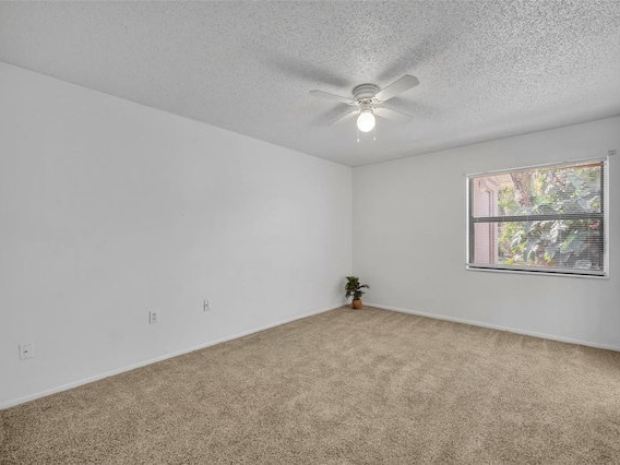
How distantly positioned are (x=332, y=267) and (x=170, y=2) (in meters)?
4.04

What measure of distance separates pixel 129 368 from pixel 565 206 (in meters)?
4.77

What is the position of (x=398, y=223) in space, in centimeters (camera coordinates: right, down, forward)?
(138, -14, 485)

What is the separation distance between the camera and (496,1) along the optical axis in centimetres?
160

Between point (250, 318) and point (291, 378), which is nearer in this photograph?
point (291, 378)

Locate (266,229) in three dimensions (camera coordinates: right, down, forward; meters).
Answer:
(-0.56, -0.04, 4.15)

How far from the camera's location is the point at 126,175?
2883mm

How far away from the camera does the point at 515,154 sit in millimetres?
3759

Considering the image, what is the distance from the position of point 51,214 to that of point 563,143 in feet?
16.2

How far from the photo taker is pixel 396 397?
2318 mm

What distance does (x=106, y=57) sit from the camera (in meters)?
2.21

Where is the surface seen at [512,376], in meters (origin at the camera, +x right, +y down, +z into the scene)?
(1.73, 1.22, 2.64)

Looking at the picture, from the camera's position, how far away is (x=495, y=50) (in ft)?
6.63

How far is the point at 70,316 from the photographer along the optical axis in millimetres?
2560

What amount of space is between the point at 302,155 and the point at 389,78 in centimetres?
240

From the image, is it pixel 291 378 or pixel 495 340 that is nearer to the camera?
pixel 291 378

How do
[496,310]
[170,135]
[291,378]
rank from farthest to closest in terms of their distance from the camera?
[496,310] > [170,135] > [291,378]

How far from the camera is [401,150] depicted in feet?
14.4

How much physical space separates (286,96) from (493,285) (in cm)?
335

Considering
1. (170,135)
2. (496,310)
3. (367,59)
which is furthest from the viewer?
(496,310)

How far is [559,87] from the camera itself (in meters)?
2.50

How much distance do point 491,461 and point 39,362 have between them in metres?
3.09
